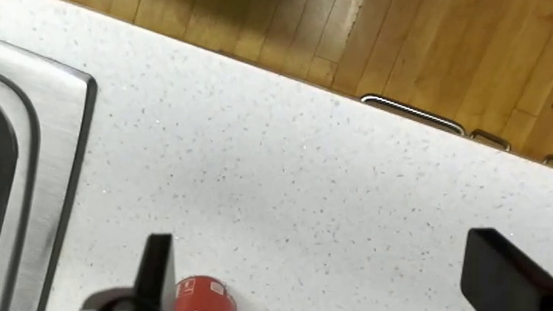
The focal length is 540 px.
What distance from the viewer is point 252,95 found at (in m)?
0.40

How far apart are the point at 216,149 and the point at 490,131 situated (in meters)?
1.13

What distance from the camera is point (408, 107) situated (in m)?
1.36

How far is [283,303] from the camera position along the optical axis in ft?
1.42

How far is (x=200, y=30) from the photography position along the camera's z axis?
4.179 feet

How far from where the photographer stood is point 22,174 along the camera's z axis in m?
0.39

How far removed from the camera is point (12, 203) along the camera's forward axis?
1.289ft

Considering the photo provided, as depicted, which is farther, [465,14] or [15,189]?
[465,14]

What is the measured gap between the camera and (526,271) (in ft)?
0.45

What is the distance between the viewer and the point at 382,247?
42.8 centimetres

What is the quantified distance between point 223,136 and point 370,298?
0.17m

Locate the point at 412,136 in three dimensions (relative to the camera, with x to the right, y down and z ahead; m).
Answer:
(0.099, -0.013, 0.415)

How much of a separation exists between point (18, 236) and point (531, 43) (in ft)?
4.18

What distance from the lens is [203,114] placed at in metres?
0.40

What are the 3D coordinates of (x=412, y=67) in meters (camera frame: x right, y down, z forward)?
(0.315, -0.205, 1.339)

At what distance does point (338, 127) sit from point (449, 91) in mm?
1025

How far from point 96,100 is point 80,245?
115 millimetres

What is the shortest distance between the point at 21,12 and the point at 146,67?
0.10 metres

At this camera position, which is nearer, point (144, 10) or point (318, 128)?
point (318, 128)

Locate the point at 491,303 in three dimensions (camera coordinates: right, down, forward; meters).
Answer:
(0.057, 0.040, 0.150)
